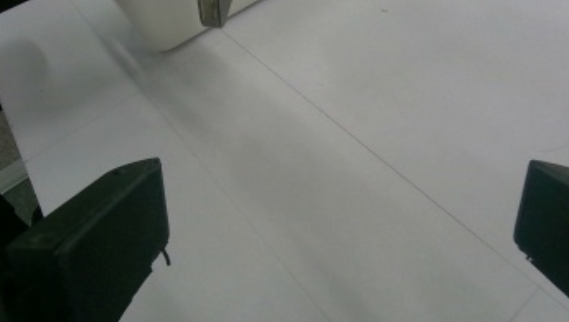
Camera distance of the point at <231, 230>?
It's 0.230 m away.
Is the point at <108, 27> in front of the point at <469, 228>, as seen from the camera? (yes/no)
No
Distance of the point at <117, 268> from the lens?
It's roughly 0.072 m from the lens.
Estimate how far from the lens the point at <385, 301> is.
Maybe 0.189 m.
Distance of the point at <117, 268> relative to the point at <469, 228>?
0.189 m
